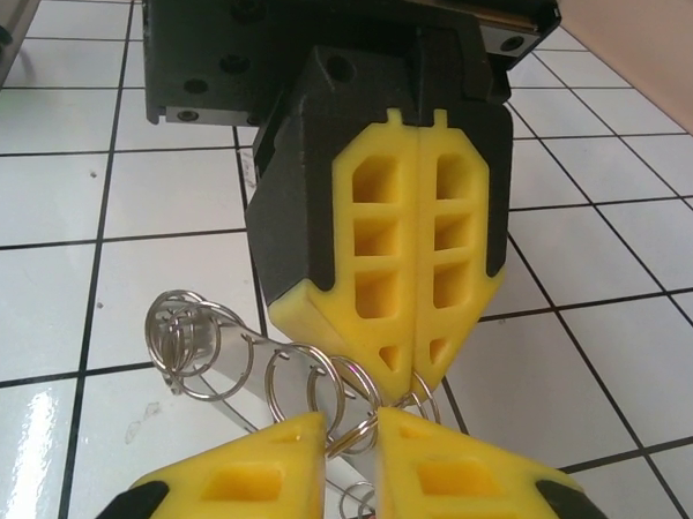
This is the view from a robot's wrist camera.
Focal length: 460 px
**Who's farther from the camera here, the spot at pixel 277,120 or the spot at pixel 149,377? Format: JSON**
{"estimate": "spot at pixel 149,377"}

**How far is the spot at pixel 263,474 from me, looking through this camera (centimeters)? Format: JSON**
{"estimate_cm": 7.0}

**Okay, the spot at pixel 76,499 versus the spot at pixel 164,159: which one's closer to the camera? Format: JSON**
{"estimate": "spot at pixel 76,499"}

